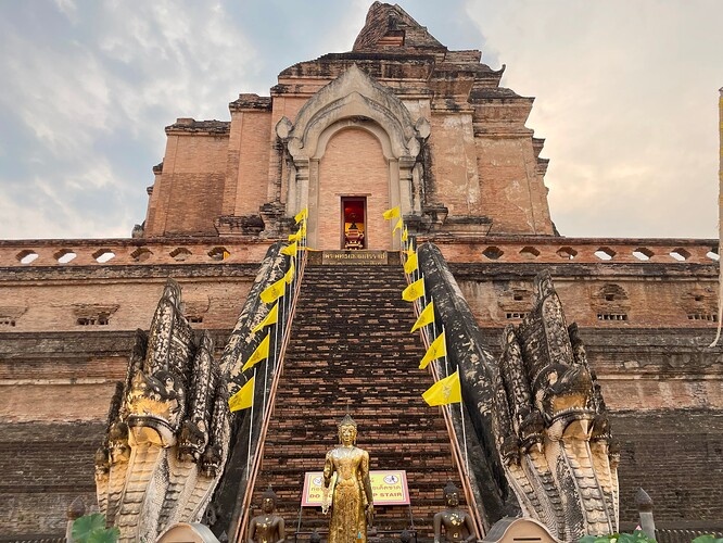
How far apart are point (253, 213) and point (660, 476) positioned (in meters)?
14.8

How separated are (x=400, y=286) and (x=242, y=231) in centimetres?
714

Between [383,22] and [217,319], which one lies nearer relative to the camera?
[217,319]

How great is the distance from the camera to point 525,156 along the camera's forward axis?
77.5 ft

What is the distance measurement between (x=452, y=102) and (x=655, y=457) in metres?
15.7

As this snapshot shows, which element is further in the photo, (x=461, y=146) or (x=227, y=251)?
(x=461, y=146)

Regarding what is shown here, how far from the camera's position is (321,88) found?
789 inches

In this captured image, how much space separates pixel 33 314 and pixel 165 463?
31.9ft

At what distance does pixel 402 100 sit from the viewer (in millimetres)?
21656

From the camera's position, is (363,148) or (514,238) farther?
(363,148)

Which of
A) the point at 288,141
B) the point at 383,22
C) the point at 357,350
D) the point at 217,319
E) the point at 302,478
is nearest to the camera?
the point at 302,478

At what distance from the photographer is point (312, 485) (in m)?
7.76

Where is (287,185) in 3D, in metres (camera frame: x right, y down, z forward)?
(-2.39, -2.77, 19.61)

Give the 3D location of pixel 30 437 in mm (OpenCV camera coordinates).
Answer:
(-5850, 2930, 10812)

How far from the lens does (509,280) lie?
14.6m

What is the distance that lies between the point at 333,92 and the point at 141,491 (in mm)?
16104

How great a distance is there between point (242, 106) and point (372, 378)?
1537cm

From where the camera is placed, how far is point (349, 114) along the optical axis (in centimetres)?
1970

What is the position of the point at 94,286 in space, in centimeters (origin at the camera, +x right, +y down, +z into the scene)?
(-635, 35, 1456)

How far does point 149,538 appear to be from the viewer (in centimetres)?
580

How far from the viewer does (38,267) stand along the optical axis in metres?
14.5

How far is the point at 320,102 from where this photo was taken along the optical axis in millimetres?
19844

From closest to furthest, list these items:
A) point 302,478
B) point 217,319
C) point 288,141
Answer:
point 302,478, point 217,319, point 288,141
